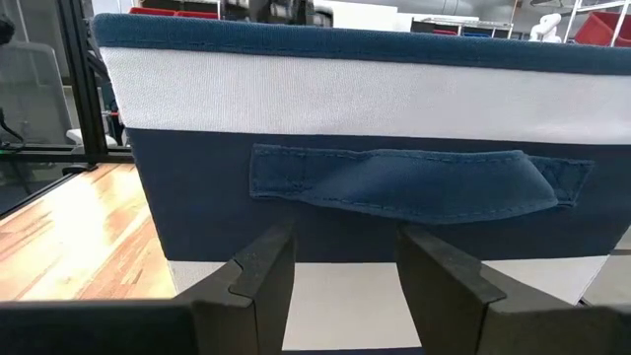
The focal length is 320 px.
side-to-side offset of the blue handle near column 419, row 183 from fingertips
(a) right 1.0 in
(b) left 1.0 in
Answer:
a
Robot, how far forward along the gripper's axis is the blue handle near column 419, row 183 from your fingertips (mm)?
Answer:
5 mm
